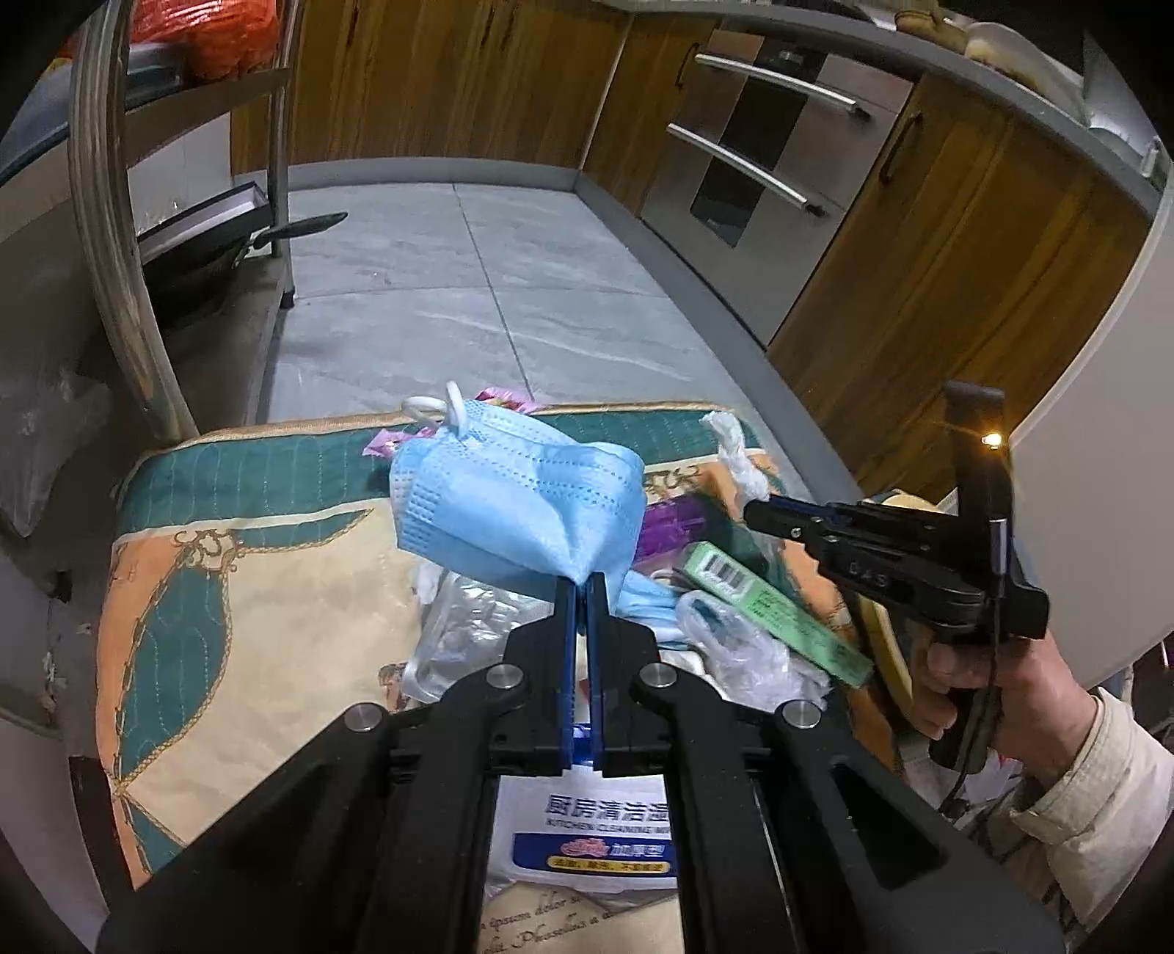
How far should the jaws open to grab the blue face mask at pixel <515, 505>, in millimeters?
Approximately 53 mm.
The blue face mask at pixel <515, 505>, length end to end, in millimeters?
Approximately 78 mm.
